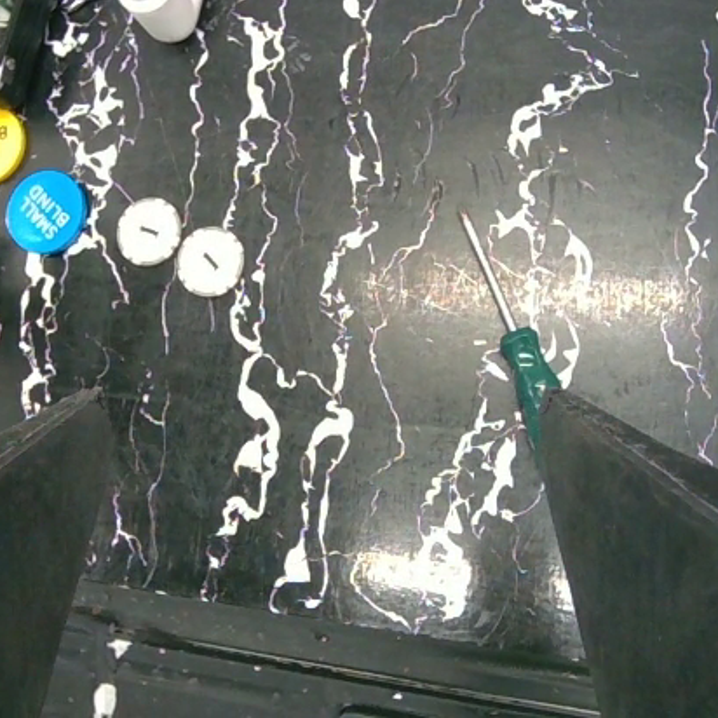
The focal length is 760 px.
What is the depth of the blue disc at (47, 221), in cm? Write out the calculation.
Physical size ≈ 5.1 cm
Opposite edges: (47, 169), (47, 255)
Apparent size = 255 - 169 = 86 px
Depth = focal length × physical size / apparent size = 760 × 5.1 / 86 = 45.1 cm
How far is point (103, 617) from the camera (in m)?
0.415
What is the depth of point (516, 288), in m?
0.386
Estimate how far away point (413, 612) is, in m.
0.376
